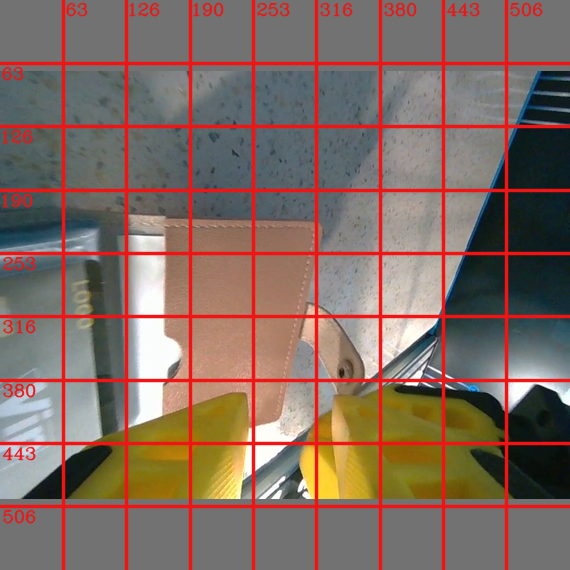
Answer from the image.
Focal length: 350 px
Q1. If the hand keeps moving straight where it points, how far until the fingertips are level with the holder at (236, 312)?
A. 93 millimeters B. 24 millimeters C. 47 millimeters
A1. C

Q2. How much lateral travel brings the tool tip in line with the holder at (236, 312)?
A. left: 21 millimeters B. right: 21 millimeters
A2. A

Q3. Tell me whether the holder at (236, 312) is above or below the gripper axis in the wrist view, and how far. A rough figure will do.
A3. up: 2 millimeters

